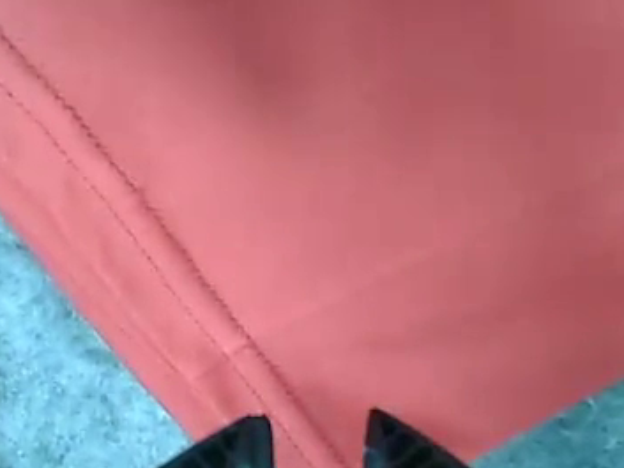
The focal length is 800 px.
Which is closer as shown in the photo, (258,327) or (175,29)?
(175,29)

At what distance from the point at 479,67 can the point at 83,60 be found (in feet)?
0.27

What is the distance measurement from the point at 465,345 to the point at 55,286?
3.91 inches

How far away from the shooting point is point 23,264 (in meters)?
0.18

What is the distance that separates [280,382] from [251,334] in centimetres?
1.5

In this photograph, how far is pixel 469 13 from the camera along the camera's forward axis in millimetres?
168

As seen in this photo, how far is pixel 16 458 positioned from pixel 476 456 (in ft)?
0.39

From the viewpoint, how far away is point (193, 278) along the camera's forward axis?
0.19 m

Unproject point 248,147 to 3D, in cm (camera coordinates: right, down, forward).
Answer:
(-1.4, -1.9, 17.6)

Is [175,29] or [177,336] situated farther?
[177,336]

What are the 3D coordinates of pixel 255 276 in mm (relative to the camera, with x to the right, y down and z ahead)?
(-13, 10, 187)

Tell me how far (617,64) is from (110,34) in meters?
0.11

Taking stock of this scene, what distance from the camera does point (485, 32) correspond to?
169 mm

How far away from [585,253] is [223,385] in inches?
3.65

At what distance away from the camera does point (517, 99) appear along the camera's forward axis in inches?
6.86

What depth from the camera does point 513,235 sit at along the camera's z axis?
0.609ft

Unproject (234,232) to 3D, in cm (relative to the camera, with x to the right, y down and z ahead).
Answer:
(-1.8, 0.0, 18.3)

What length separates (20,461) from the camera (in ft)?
0.66

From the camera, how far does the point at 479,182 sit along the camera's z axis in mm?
181

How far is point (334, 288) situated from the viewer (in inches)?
7.43
